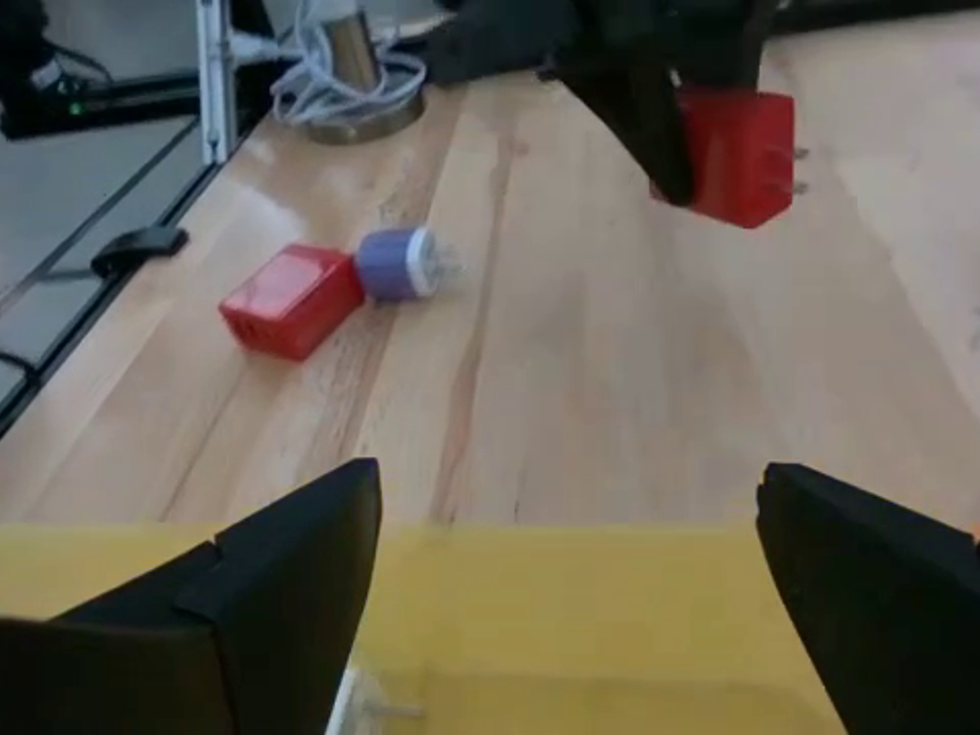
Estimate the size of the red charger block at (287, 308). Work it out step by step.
True size ≈ 6.8 cm
Edge pixels: (245, 345), (350, 255)
Size in pixels = √((350 - 245)² + (345 - 255)²) = 138 px
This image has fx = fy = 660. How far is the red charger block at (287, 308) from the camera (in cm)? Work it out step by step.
Depth = focal length · true size / size in pixels = 660 · 6.8 / 138 = 32.5 cm
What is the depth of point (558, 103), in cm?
48.4
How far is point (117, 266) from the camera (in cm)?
41.4
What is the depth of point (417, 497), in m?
0.248
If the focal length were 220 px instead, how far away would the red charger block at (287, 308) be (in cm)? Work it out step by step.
Depth = focal length · true size / size in pixels = 220 · 6.8 / 138 = 10.8 cm
